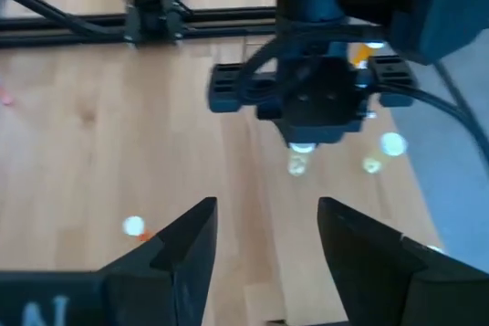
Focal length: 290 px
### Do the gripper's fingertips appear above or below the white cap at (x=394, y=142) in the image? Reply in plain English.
The gripper's fingertips appear below the white cap at (x=394, y=142) in the image.

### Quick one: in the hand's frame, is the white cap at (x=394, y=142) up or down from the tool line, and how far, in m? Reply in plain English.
Shift 0.040 metres down.

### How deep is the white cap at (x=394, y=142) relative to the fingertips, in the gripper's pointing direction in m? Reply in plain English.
Approximately 0.218 metres.

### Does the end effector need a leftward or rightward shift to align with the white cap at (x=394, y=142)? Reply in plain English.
Easy: right.

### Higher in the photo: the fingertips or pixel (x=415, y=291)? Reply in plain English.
In the photo, the fingertips appear higher than pixel (x=415, y=291).

